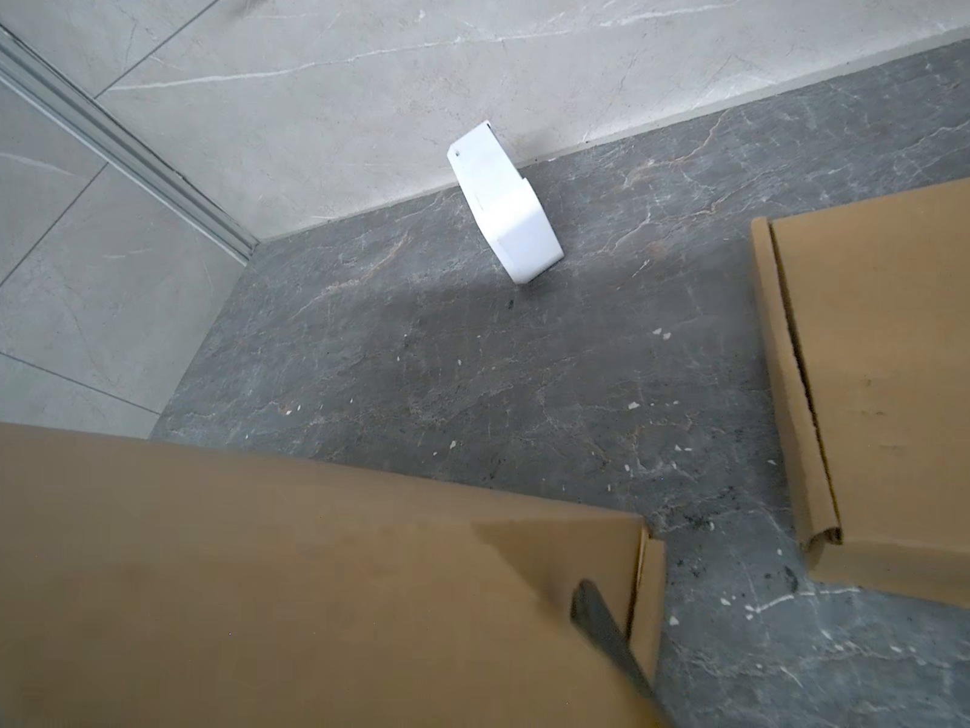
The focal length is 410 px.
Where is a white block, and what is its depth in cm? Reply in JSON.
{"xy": [501, 198], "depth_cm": 29.7}
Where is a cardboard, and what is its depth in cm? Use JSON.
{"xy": [946, 299], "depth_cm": 17.2}
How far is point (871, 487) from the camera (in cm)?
15.4
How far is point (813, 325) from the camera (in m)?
0.190
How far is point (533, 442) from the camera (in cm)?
28.5
